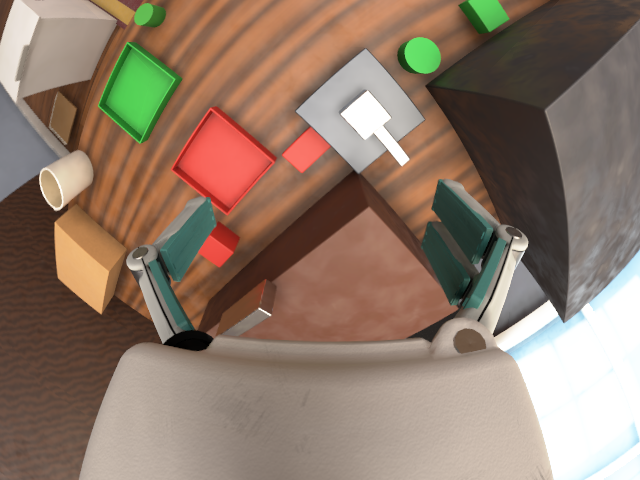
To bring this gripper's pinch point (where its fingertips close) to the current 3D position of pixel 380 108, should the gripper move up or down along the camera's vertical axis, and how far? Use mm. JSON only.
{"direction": "up", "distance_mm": 133}

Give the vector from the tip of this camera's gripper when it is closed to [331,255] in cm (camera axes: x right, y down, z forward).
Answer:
(1.3, 3.4, 16.0)

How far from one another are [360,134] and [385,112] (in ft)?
0.130

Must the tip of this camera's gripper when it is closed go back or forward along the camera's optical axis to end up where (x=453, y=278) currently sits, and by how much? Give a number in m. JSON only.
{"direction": "back", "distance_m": 0.027}

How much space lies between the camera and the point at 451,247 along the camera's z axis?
11.0 cm

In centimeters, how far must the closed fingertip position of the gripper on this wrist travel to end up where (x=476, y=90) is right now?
19.1

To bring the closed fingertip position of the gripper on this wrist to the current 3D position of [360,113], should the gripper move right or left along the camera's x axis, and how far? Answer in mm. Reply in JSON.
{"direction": "right", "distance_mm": 45}

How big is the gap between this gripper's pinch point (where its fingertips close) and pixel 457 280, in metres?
0.076

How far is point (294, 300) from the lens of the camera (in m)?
0.339

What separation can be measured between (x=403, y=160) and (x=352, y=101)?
96 millimetres

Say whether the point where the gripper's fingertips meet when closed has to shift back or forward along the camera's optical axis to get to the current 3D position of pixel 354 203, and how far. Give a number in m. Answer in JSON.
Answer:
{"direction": "forward", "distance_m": 0.151}

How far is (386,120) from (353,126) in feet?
0.129

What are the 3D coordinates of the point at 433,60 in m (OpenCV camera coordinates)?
(0.138, -0.219, 0.224)

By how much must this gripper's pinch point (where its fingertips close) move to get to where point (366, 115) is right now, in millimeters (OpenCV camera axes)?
(52, -125, 122)

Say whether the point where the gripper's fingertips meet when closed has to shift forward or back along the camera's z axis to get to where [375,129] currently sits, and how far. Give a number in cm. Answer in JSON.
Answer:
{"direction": "forward", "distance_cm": 13.2}

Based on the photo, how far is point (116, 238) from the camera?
42.8 centimetres

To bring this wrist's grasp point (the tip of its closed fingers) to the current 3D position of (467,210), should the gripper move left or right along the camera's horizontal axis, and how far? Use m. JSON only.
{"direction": "right", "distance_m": 0.061}

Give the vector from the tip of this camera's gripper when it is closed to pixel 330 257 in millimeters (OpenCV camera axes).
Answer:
(12, 36, 162)

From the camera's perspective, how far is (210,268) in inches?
18.50

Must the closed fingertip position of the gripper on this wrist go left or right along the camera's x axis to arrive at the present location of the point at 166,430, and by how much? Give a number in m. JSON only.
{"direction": "left", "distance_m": 0.024}
